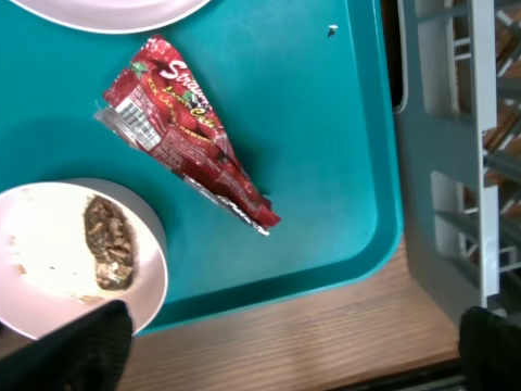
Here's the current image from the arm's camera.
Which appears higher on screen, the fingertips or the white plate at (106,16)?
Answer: In the photo, the white plate at (106,16) appears higher than the fingertips.
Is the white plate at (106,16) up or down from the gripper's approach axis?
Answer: For pointing at the white plate at (106,16), the required vertical shift in the tool frame is up.
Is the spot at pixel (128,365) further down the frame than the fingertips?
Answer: Yes.
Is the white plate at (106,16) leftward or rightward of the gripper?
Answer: I'd say left.
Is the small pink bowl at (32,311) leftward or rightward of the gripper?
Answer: I'd say left.
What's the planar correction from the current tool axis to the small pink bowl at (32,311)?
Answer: The gripper should go 18.4 cm to the left and 10.6 cm down.
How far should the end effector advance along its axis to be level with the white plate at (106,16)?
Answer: Roughly 15.6 cm ahead of the tips.
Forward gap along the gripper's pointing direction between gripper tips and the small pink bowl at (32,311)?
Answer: 11.1 cm or so.
